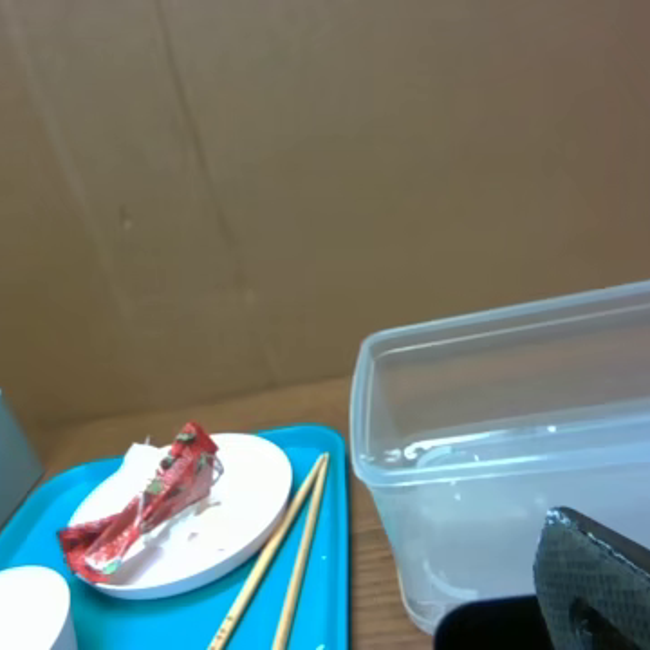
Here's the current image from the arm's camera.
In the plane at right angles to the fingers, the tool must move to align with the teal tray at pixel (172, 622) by 5 cm to the left and 26 cm down.
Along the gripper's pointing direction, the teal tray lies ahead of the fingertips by 19 cm.
